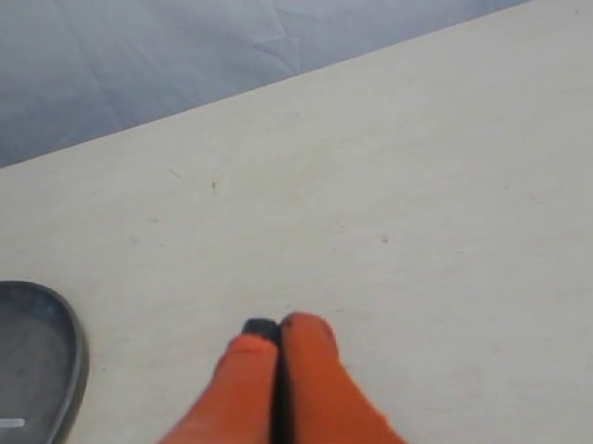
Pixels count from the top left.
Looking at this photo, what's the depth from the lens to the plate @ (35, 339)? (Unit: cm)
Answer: 42.8 centimetres
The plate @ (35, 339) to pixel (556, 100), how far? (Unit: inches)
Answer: 16.6 inches
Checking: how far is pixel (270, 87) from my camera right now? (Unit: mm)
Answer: 654 millimetres
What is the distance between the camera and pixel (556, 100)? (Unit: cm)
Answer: 47.7 centimetres
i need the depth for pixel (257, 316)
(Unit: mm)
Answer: 387 millimetres
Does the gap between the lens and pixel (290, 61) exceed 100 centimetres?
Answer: No
